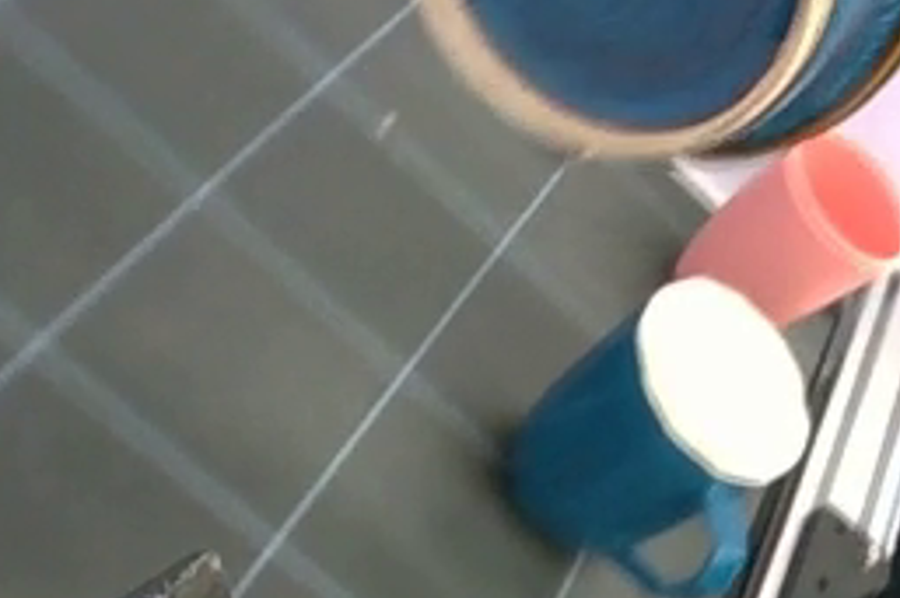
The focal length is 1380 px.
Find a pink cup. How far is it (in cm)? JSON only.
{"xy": [817, 225], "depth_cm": 63.2}
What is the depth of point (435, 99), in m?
0.663
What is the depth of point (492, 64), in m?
0.154
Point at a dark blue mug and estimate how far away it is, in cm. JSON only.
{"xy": [677, 417], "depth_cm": 50.0}
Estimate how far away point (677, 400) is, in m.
0.503
